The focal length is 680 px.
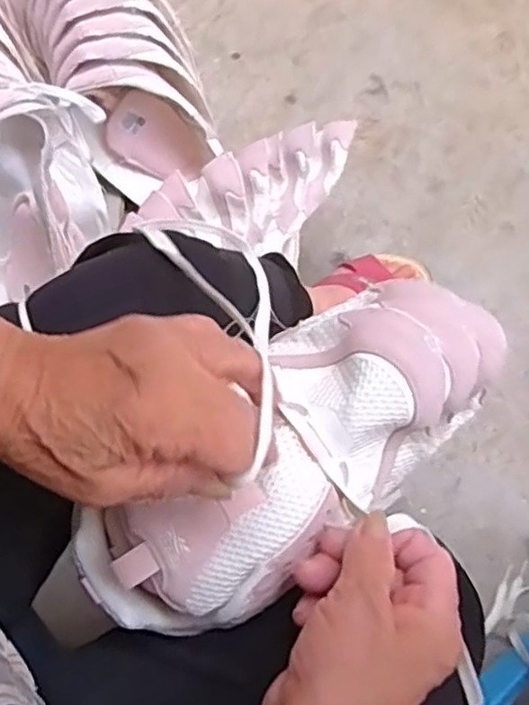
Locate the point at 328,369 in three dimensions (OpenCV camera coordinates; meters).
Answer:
(0.034, 0.009, 0.369)

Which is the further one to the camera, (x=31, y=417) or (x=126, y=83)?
(x=126, y=83)

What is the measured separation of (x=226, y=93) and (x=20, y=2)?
259 mm

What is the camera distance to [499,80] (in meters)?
0.887

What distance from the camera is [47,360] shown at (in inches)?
10.43

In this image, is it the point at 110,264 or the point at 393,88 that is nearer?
the point at 110,264

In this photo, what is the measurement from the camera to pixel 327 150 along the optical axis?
0.674 m

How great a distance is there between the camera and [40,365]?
262 mm

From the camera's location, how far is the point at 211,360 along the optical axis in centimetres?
28.8

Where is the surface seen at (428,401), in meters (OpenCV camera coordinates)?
(0.086, 0.026, 0.364)

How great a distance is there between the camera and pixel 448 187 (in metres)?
0.848

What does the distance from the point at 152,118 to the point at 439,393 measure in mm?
536

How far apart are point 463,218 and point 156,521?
0.634 meters

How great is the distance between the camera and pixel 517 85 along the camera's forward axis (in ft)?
2.901

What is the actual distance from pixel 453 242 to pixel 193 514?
596 millimetres

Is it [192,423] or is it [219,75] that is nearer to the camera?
[192,423]

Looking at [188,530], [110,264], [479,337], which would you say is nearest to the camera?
[188,530]

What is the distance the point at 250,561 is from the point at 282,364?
10.8cm

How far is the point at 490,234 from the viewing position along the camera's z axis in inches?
32.62

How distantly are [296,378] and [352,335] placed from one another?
0.037 meters

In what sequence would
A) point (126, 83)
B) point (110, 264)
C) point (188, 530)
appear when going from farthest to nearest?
point (126, 83)
point (110, 264)
point (188, 530)

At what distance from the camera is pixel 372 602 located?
283mm

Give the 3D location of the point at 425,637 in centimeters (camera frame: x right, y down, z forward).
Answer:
(6.5, 11.5, 28.2)
